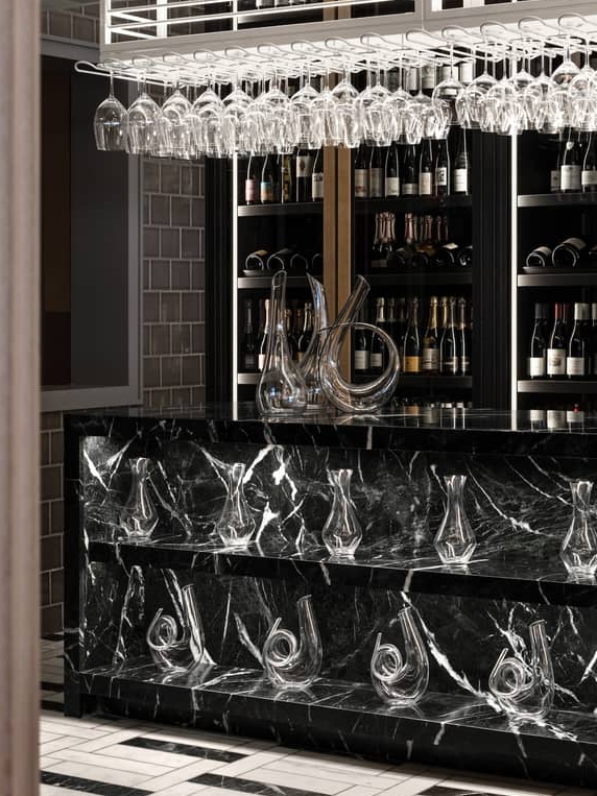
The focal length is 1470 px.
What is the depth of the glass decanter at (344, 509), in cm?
464.1
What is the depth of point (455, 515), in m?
4.45
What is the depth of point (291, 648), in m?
4.79
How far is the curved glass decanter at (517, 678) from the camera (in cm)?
443.8
